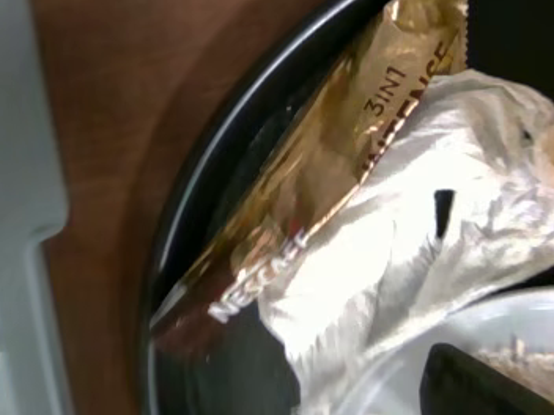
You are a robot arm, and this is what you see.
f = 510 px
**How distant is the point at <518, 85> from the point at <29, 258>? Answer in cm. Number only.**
20.3

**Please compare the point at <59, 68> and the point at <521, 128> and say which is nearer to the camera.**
point at <521, 128>

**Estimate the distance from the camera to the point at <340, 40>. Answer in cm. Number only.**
19.6

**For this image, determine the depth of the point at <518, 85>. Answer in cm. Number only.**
19.4

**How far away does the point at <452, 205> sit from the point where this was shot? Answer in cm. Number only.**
19.1

